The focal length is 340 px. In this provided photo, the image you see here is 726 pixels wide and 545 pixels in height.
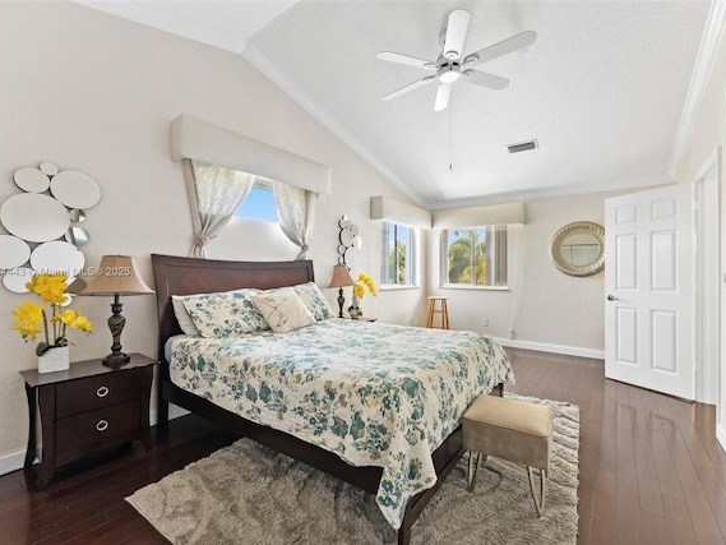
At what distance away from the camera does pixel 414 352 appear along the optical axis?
205 cm

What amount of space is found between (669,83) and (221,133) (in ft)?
12.7

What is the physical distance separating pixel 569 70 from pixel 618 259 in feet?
6.85

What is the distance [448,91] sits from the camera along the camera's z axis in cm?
264

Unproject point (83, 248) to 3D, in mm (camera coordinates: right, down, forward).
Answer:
(-1925, -166, 2421)

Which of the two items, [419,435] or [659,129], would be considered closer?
[419,435]

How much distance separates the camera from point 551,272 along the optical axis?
4.92 m

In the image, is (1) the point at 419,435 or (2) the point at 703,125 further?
(2) the point at 703,125

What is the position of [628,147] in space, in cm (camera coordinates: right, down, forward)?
(299, -140, 370)

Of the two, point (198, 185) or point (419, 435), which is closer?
point (419, 435)

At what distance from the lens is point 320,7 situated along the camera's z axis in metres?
2.79

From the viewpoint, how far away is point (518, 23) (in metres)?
2.57

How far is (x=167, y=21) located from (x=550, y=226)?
505cm

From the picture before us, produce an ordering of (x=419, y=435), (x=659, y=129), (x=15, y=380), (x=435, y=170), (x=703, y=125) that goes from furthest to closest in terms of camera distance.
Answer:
1. (x=435, y=170)
2. (x=659, y=129)
3. (x=703, y=125)
4. (x=15, y=380)
5. (x=419, y=435)

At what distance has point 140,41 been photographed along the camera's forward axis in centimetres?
272

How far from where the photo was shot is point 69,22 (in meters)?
2.39

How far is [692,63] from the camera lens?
101 inches

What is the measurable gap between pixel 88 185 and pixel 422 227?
440 centimetres

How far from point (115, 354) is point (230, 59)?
2.78 metres

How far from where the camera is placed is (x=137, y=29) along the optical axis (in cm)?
271

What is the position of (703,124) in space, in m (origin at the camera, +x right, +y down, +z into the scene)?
(2.86, -1.24, 2.74)

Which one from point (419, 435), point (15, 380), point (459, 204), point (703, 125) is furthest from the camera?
point (459, 204)

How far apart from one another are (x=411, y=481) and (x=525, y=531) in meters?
0.63
